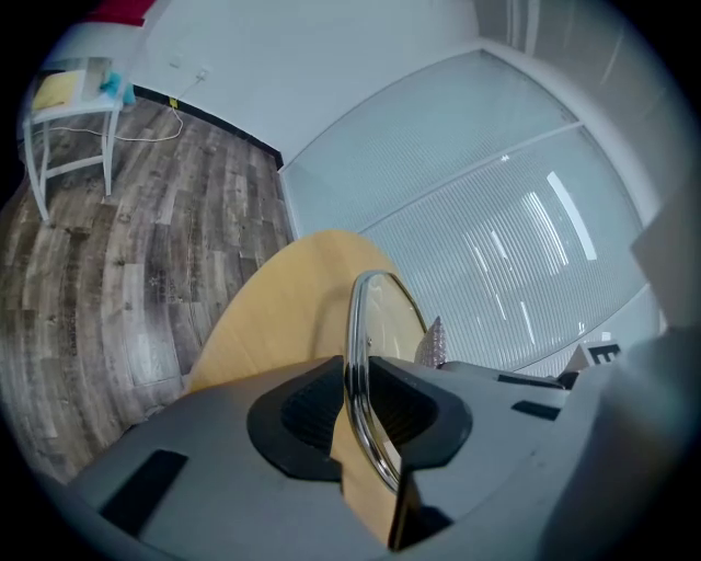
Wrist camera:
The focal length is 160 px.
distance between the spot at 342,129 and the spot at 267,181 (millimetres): 776
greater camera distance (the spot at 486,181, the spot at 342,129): spot at 342,129
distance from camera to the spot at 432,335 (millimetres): 159
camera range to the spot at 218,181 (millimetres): 817
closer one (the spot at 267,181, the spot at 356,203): spot at 356,203
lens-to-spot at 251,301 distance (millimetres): 120
